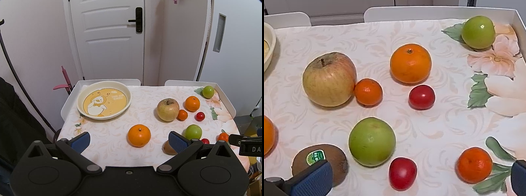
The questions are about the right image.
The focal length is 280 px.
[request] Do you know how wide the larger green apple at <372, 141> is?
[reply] My estimate is 2.1 inches.
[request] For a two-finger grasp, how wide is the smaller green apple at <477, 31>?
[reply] About 2.1 inches, judging by the image.
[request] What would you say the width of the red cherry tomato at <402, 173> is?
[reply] Looks like 1.1 inches.
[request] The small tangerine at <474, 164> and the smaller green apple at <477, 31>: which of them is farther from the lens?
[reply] the smaller green apple
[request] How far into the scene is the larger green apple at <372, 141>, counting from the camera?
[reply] 11.1 inches from the camera.
